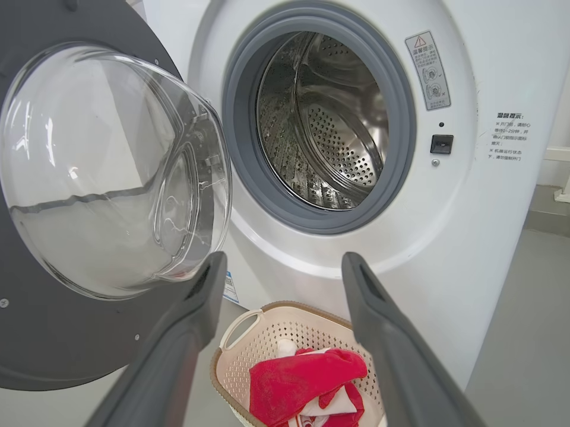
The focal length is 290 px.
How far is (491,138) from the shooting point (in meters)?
0.299

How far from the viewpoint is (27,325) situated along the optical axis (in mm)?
225

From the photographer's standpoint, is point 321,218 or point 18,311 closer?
point 18,311

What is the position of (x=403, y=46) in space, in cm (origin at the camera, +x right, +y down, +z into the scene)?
(13.1, -18.6, 32.4)

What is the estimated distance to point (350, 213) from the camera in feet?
1.501

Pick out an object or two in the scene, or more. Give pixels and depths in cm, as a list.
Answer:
- basket (252, 333): 55.4 cm
- clothes (304, 379): 44.4 cm

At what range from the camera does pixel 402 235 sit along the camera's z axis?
42.3 centimetres

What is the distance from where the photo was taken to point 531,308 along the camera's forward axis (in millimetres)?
683

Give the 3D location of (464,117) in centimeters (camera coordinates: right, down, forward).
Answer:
(19.3, -10.4, 31.9)

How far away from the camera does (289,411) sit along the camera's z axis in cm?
43.3

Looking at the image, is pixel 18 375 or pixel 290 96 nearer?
pixel 18 375

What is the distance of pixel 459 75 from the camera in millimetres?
304

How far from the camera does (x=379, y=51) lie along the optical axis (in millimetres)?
336

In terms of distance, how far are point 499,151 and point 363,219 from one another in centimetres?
19.3

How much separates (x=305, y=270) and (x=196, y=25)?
0.452 m

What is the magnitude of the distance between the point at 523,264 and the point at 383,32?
821 millimetres

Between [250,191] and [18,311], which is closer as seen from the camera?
[18,311]

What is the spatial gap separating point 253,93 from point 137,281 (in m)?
0.371
